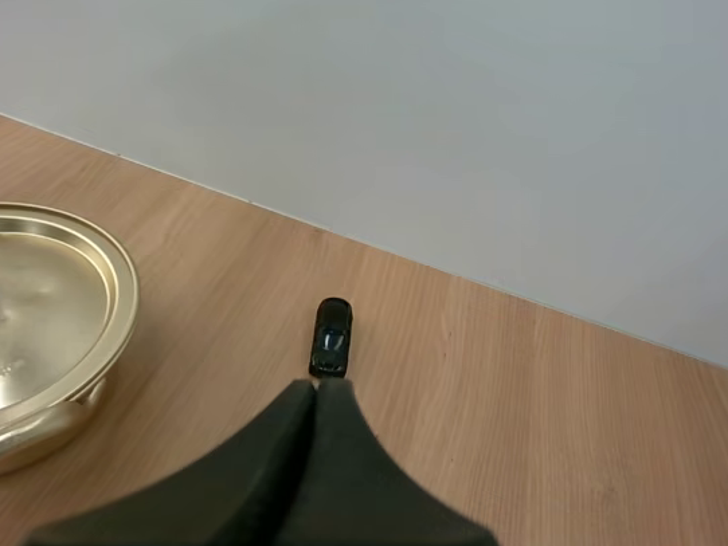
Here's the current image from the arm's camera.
### I want to know how far the spot at x=271, y=336 is from the camera. Reply in plain English.
It's about 39.6 cm away.

### I want to know how far the spot at x=345, y=302 is from the camera. Reply in plain English.
It's about 40.6 cm away.

### I want to know how far the spot at x=10, y=258 is from the camera. Reply in plain English.
It's about 31.2 cm away.

### I want to know how far the spot at x=165, y=173 is from the camera. Reply in plain English.
It's about 50.2 cm away.

### I want to know how far the spot at x=508, y=181 is from the camera. Reply in plain English.
It's about 40.7 cm away.

### I want to know how far the spot at x=445, y=217 is from the camera. Reply in plain English.
It's about 44.6 cm away.

### Depth estimate for the spot at x=282, y=267, please. Reply in plain English.
About 44.7 cm.

